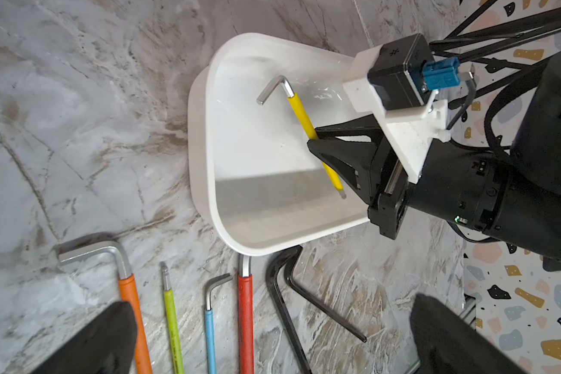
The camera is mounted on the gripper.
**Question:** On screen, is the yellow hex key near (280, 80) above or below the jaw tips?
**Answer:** The yellow hex key near (280, 80) appears above the jaw tips in the photo.

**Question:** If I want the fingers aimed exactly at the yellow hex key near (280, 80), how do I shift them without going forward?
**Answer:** Move 0.6 centimeters to the right and 1.9 centimeters up.

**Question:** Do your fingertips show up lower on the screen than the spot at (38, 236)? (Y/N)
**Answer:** Y.

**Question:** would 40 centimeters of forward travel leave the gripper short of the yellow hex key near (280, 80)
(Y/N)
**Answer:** N

